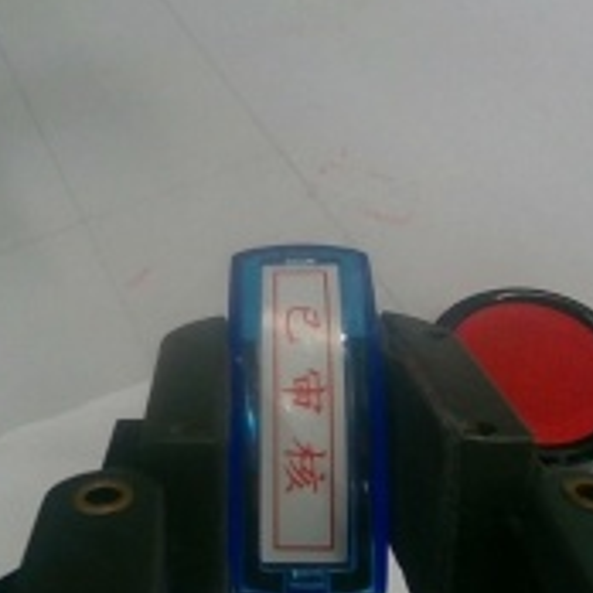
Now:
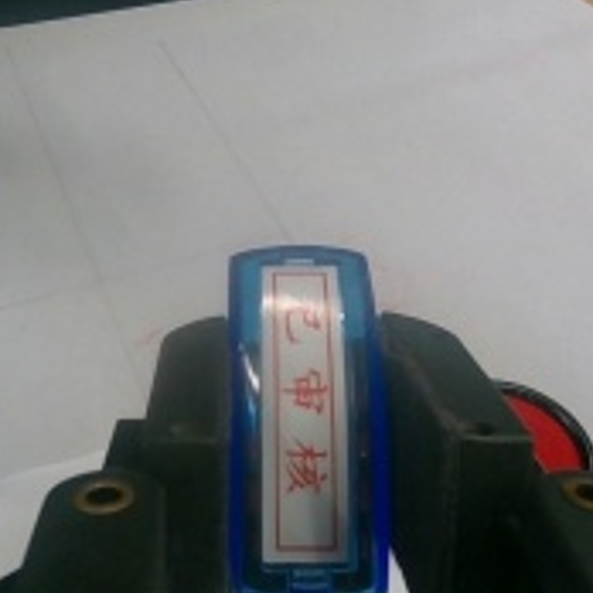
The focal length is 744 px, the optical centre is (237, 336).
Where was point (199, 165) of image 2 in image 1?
[182, 86]
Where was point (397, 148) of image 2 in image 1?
[395, 48]
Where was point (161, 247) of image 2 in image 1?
[148, 178]
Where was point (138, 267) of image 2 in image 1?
[124, 202]
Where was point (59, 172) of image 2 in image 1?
[33, 108]
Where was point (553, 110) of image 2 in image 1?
out of view
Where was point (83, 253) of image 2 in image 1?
[65, 193]
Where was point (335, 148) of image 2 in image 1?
[328, 54]
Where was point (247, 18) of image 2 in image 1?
out of view
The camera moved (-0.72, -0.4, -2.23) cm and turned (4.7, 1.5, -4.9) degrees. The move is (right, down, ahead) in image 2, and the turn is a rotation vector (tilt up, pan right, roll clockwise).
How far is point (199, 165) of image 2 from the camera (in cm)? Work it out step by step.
Match in image 1: (182, 86)
Lens distortion: small
Without the rotation = (182, 86) rotated by (-4.7, -1.5, 4.9) degrees = (182, 147)
Disparity in y = 147 - 165 = -18 px
Pixels from centre = 147 - 336 = -189 px
Depth = (focal length · move down - pixels from centre · move ahead) / disparity = (744 · (-0.4) - (-189) · (-2.23)) / (-18) = (-297.6 - 421.47) / (-18) = -719.07 / (-18) = 39.9 cm
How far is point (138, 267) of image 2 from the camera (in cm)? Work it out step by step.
Match in image 1: (124, 202)
Lens distortion: small
Without the rotation = (124, 202) rotated by (-4.7, -1.5, 4.9) degrees = (115, 254)
Disparity in x = 115 - 138 = -23 px
Pixels from centre = 115 - 237 = -122 px
Depth = (focal length · move right - pixels from centre · move ahead) / disparity = (744 · (-0.72) - (-122) · (-2.23)) / (-23) = (-535.68 - 272.06) / (-23) = -807.74 / (-23) = 35.1 cm
